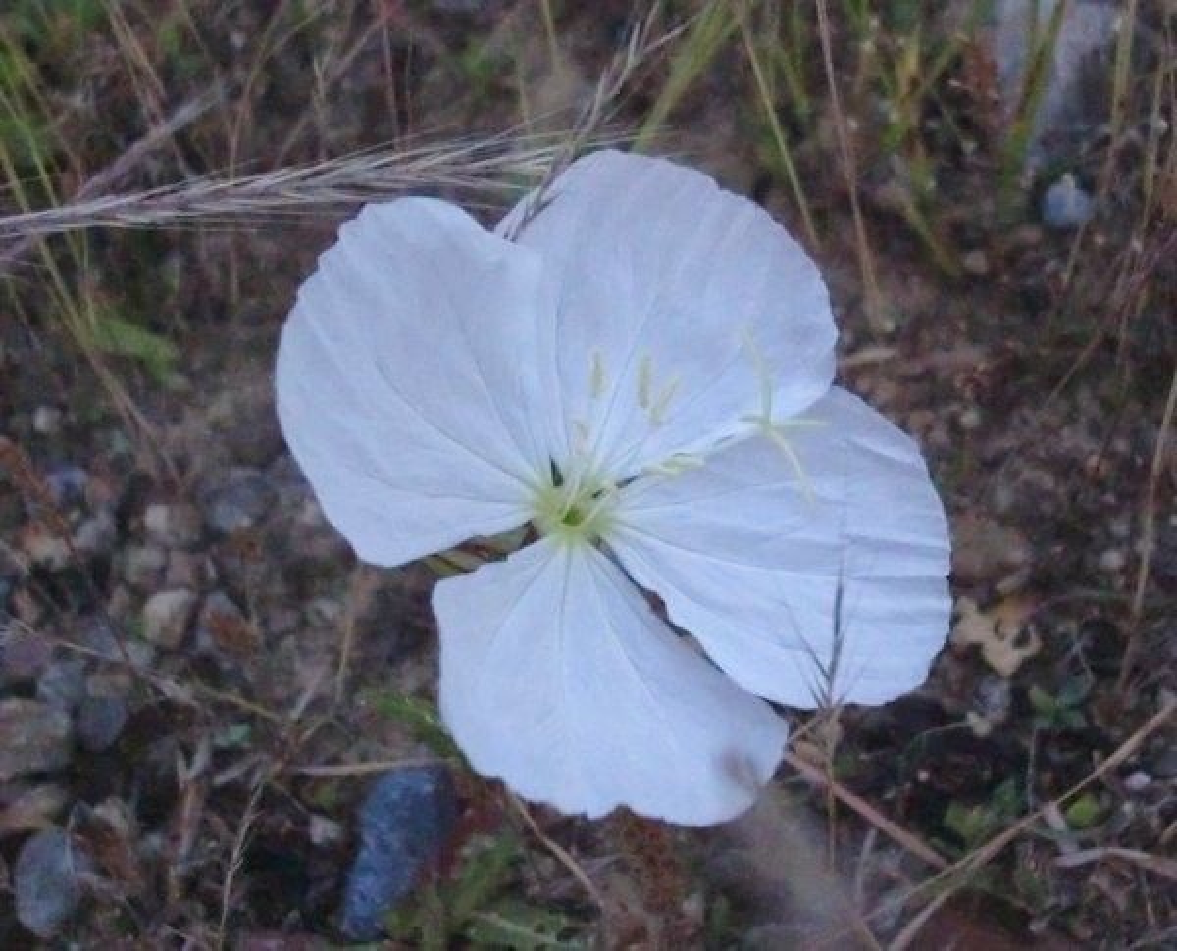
The depth of the flower center located at 573,508 is 34 cm.
The green leaf located at 136,346 is at a depth of 40 cm.
Seen from the camera, the white flower located at 618,481 lies at a depth of 34 cm.
The white petal located at 414,379 is at a depth of 33 cm.
Along the camera's viewing axis, the small rock located at 397,844 is 37 cm out.
